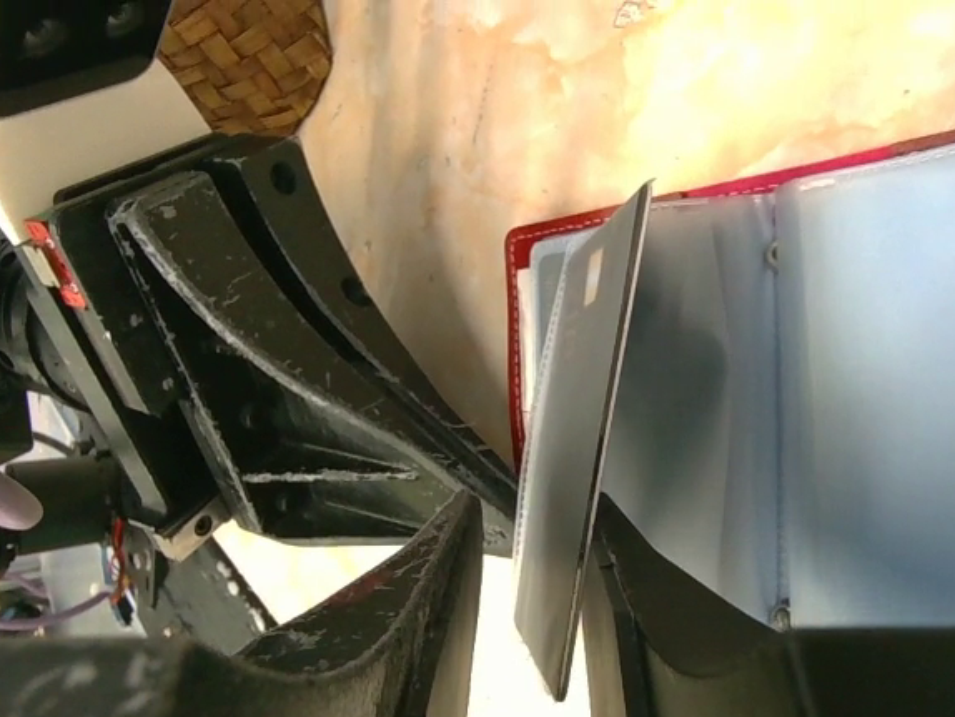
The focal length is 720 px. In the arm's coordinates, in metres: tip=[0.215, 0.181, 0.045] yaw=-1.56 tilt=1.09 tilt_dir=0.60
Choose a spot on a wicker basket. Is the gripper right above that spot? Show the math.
Wicker basket: at (243, 49)
Where the gripper would land: (611, 490)
Offset right in the image ≈ -0.143 m
Offset up in the image ≈ 0.137 m
Image right, in the arm's axes = (cos(yaw), sin(yaw)) = (cos(-1.56), sin(-1.56)) = (0.011, -1.000)
Image up, in the arm's axes = (-sin(yaw), cos(yaw)) = (1.000, 0.011)
Move = offset right * image right + offset up * image up = -0.143 * (0.011, -1.000) + 0.137 * (1.000, 0.011) = (0.135, 0.145) m
Target = tip + move = (0.215, 0.181) + (0.135, 0.145) = (0.350, 0.326) m
Distance to move = sqrt(0.135^2 + 0.145^2) = 0.198 m
Lined up (within 0.02 m)? 0.198 >= 0.02, so no
